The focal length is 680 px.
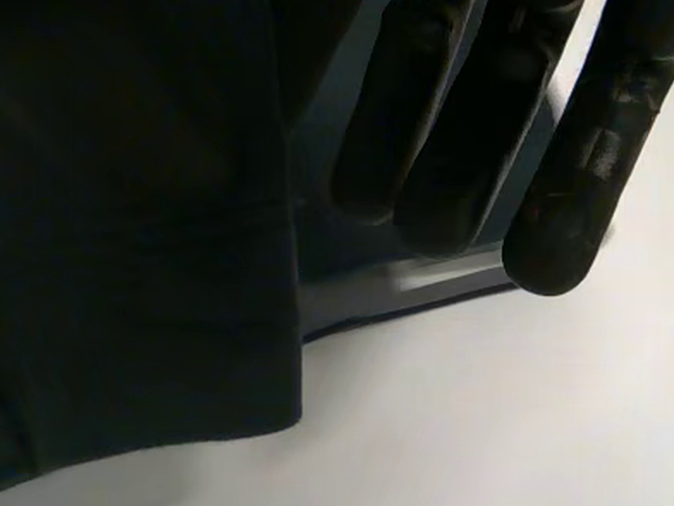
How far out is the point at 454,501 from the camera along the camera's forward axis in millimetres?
242

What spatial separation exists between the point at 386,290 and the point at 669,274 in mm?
208

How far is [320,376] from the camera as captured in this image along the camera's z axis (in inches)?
9.06

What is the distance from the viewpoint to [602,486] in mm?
285

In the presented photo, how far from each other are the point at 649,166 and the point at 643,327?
0.404 feet

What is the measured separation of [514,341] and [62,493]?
0.187 meters

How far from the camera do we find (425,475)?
23.9cm

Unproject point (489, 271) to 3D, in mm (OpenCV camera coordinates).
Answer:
(64, 8, 286)

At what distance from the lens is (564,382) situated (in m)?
0.295

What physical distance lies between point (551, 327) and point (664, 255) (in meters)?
0.123

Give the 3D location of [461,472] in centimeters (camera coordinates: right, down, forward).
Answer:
(4.6, 8.1, 24.8)

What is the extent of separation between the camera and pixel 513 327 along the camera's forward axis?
0.290 metres

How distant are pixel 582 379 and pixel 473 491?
86 mm

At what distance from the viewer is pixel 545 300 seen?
0.309 m

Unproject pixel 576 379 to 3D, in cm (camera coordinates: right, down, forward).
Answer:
(10.7, 5.7, 30.0)

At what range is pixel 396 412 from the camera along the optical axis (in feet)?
0.793

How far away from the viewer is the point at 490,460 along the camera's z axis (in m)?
0.257

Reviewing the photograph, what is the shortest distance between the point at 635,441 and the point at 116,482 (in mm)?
234
